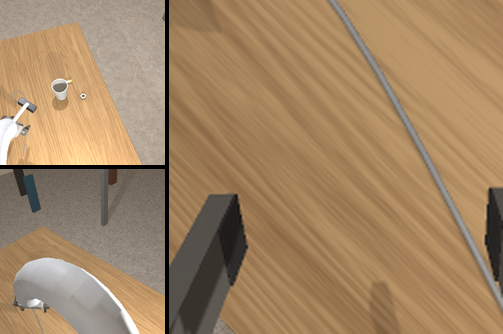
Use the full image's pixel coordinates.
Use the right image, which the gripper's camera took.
What's the spatial distance between the surface at column 473, row 270 and the surface at column 244, row 88? Answer in a sentence.
Answer:
It's about 16.0 cm.
I'd like the distance from the camera to the surface at column 244, row 88. Tell me briefly.
Answer:
30.0 cm from the camera.
For this image, is the surface at column 257, row 11 less than 45 cm away from the camera? Yes or no?
Answer:
yes
So how far is the surface at column 257, row 11 from the surface at column 398, row 65? Tell me briefly.
Answer:
Just about 8.5 cm.
From where this photo was taken, how far away is the surface at column 398, row 65? Answer in a sentence.
Answer:
It's about 26.9 cm away.
Estimate how far from the lens the surface at column 473, row 270 is. Tell me briefly.
Answer:
Depth: 27.3 cm.
